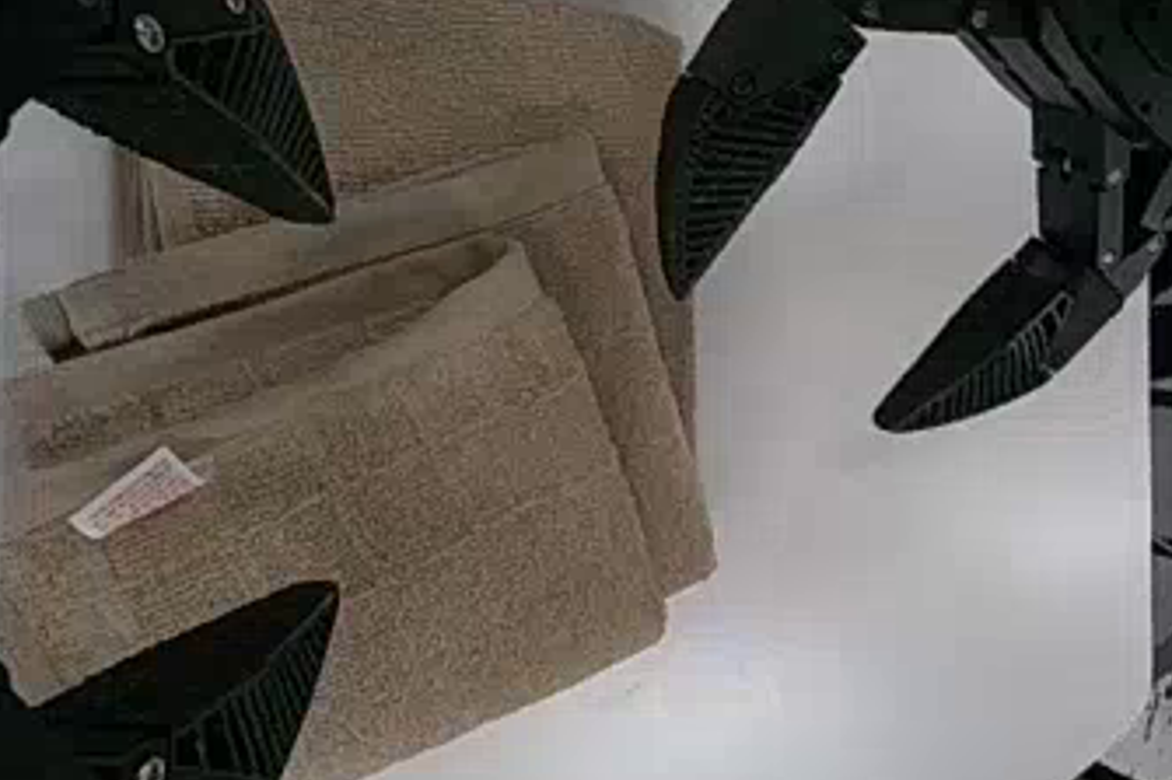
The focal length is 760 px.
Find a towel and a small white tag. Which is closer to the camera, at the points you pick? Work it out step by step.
Towel: pixel (411, 470), depth ≈ 22.3 cm
Small white tag: pixel (162, 480), depth ≈ 19.0 cm
Comparison: 19.0 < 22.3
Closer to the camera: small white tag
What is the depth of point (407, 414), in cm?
22.1
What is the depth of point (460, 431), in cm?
22.7
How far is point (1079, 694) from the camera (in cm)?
49.7
